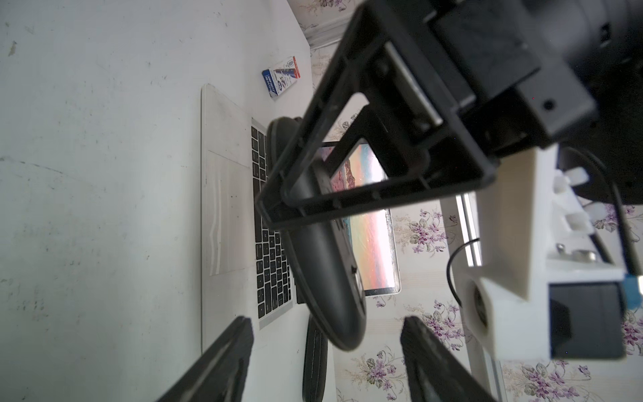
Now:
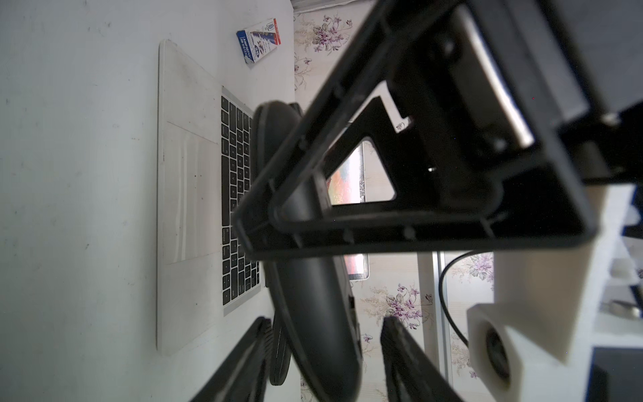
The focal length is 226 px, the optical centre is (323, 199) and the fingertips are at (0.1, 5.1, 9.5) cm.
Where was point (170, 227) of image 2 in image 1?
[212, 242]
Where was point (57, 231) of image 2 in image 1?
[127, 244]
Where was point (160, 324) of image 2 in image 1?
[204, 332]
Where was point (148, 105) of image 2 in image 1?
[193, 138]
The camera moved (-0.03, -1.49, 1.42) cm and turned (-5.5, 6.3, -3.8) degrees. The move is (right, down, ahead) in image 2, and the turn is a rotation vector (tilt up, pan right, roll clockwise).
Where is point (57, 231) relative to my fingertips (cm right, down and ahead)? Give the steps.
Match in image 1: (127, 244)
Lens distortion: small
With the camera's turn undone = (127, 244) rotated by (5.5, -6.3, 3.8) degrees = (79, 210)
Shift in x = 79 − 57 = 22 px
Pixels from centre = 79 − 323 = -244 px
Depth = (focal length × move right − pixels from centre × move ahead) ÷ shift = (226 × (-0.03) − (-244) × 1.42) ÷ 22 = (-6.78 − (-346.48)) ÷ 22 = 339.7 ÷ 22 = 15.4 cm
Right of the camera ≈ -18.2 cm
Down from the camera ≈ 2.0 cm
Offset = (right, down, depth) − fingertips = (-18.2, 2.0, 15.4) − (0.1, 5.1, 9.5) = (-18.3, -3.1, 5.9) cm
Between the fingers? no
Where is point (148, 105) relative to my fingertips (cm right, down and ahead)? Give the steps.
Match in image 1: (193, 138)
Lens distortion: small
With the camera's turn undone = (193, 138) rotated by (5.5, -6.3, 3.8) degrees = (158, 98)
Shift in x = 158 − 148 = 10 px
Pixels from centre = 158 − 323 = -165 px
Depth = (focal length × move right − pixels from centre × move ahead) ÷ shift = (226 × (-0.03) − (-165) × 1.42) ÷ 10 = (-6.78 − (-234.3)) ÷ 10 = 227.52 ÷ 10 = 22.8 cm
Right of the camera ≈ -17.8 cm
Down from the camera ≈ -8.9 cm
Offset = (right, down, depth) − fingertips = (-17.8, -8.9, 22.8) − (0.1, 5.1, 9.5) = (-17.9, -14.0, 13.3) cm
Between the fingers? no
